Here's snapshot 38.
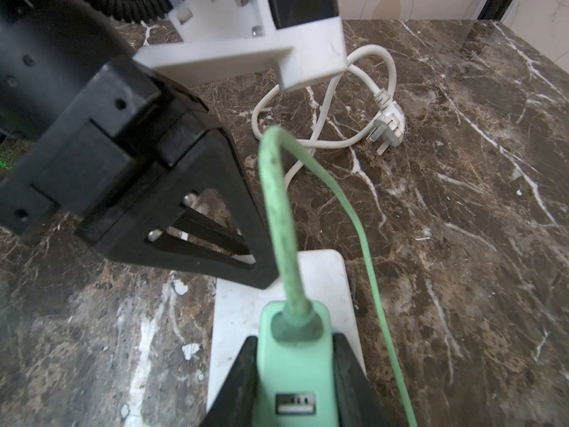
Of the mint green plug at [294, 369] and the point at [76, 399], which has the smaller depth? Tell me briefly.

Should be the mint green plug at [294, 369].

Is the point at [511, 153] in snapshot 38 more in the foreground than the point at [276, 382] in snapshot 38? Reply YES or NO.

NO

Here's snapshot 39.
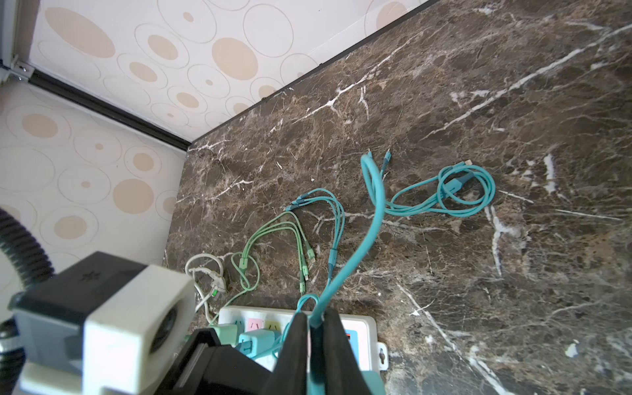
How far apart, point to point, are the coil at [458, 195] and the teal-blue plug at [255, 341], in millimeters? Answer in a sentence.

The distance is about 315 mm.

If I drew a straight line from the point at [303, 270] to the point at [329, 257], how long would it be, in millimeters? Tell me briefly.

About 59 mm.

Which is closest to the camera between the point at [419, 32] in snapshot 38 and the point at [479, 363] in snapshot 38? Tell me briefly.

The point at [479, 363] in snapshot 38, it seems.

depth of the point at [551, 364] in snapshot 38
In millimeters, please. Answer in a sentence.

The depth is 145 mm.

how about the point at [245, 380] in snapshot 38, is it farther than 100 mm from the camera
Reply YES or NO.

NO

